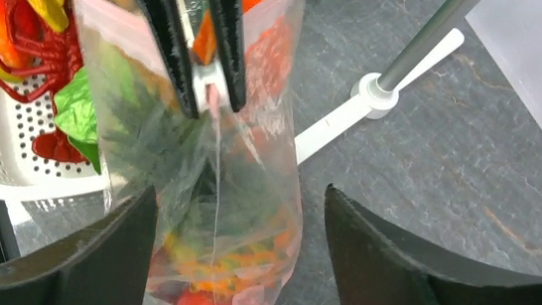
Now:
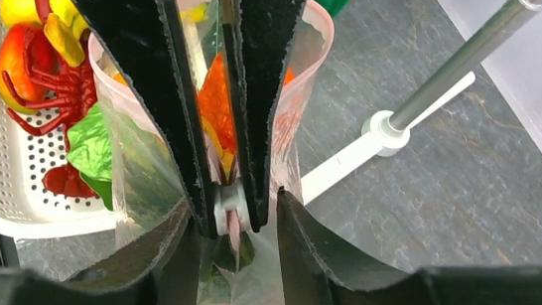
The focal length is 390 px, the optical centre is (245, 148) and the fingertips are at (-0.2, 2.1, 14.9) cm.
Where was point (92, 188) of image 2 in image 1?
[81, 152]
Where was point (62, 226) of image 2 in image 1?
[51, 187]
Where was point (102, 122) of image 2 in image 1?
[88, 85]
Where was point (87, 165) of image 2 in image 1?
[75, 128]
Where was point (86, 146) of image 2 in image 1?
[73, 109]
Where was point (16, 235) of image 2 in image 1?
[7, 198]
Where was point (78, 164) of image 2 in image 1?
[66, 127]
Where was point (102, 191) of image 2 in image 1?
[91, 154]
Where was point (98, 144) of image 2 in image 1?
[85, 107]
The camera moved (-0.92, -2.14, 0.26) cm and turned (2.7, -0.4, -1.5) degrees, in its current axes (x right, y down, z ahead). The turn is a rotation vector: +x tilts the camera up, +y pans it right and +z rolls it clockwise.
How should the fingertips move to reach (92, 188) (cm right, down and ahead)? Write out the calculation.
In image 1: (81, 152)
Lens distortion: small
Without the rotation = (81, 152) rotated by (-2.7, 0.4, 1.5) degrees = (84, 166)
Shift in y = 166 - 188 = -22 px
Pixels from centre = 166 - 148 = 18 px
Depth = (focal length · move down - pixels from centre · move ahead) / shift = (390 · (-2.14) - 18 · 0.26) / (-22) = (-834.6 - 4.68) / (-22) = -839.28 / (-22) = 38.1 cm
Right of the camera = (x - centre x) · depth / focal length = (92 - 245) · 38.1 / 390 = -14.9 cm
Down from the camera = (y - centre y) · depth / focal length = (188 - 148) · 38.1 / 390 = 3.9 cm
From the fingertips = (right, down, depth) - fingertips = (-14.9, 3.9, 38.1) - (-0.2, 2.1, 14.9) = (-14.7, 1.8, 23.2) cm
Is that point where the fingertips would close? no
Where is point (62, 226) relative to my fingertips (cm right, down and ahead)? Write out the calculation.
In image 1: (51, 187)
Lens distortion: small
Without the rotation = (51, 187) rotated by (-2.7, 0.4, 1.5) degrees = (52, 200)
Shift in y = 200 - 226 = -26 px
Pixels from centre = 200 - 148 = 52 px
Depth = (focal length · move down - pixels from centre · move ahead) / shift = (390 · (-2.14) - 52 · 0.26) / (-26) = (-834.6 - 13.52) / (-26) = -848.12 / (-26) = 32.6 cm
Right of the camera ≈ -15.5 cm
Down from the camera ≈ 6.6 cm
From the fingertips = (right, down, depth) - fingertips = (-15.5, 6.6, 32.6) - (-0.2, 2.1, 14.9) = (-15.3, 4.5, 17.7) cm
Is that point where the fingertips would close? no
